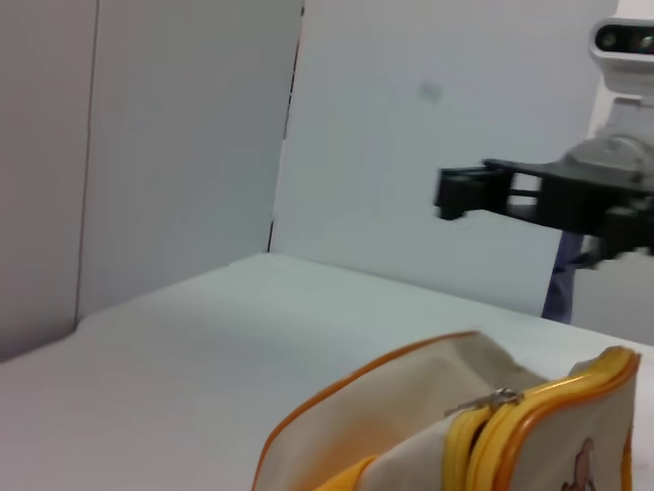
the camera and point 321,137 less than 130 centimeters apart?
Yes.
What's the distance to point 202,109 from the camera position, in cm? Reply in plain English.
The distance between the lens and point 202,109 is 72.0 centimeters.
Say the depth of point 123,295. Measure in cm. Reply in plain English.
The distance from the camera to point 123,295 is 65.7 centimeters.
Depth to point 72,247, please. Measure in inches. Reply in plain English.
Point 72,247 has a depth from the camera of 22.4 inches.
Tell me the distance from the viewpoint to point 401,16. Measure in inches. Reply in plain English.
From where the picture was taken, point 401,16 is about 33.9 inches away.
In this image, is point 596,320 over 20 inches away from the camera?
Yes.
